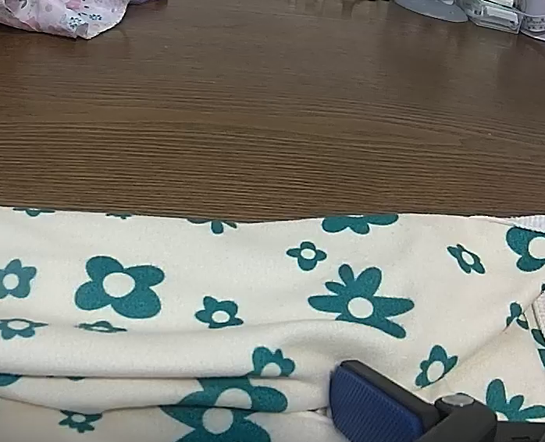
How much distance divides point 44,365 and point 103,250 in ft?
0.170

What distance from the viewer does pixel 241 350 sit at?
0.486 feet

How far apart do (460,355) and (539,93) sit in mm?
341

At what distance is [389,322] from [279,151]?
136 mm

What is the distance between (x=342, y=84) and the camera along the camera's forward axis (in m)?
0.365

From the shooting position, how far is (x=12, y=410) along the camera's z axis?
13.5 cm

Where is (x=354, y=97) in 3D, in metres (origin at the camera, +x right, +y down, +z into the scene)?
(0.052, -0.075, 0.351)

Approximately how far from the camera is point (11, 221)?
0.607ft

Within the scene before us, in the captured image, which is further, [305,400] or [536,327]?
[536,327]

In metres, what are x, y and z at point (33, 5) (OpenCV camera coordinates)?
(-0.162, -0.154, 0.366)

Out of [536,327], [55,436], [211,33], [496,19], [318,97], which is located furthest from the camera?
[496,19]

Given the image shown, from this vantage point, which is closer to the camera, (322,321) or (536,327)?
(322,321)

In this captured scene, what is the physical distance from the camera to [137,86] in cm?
32.2

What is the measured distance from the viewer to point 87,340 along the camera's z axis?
0.143 metres

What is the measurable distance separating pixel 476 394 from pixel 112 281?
0.378 feet

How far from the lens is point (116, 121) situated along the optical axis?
0.286m

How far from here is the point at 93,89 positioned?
31.3cm

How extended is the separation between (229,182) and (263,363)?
11.9 cm

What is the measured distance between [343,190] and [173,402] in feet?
0.474

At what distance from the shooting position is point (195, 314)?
16.7 cm

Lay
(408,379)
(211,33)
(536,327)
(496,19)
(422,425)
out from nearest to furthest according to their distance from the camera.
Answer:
(422,425)
(408,379)
(536,327)
(211,33)
(496,19)

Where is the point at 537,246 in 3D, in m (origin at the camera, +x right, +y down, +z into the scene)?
(0.098, 0.009, 0.199)

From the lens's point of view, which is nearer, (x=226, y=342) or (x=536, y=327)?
(x=226, y=342)
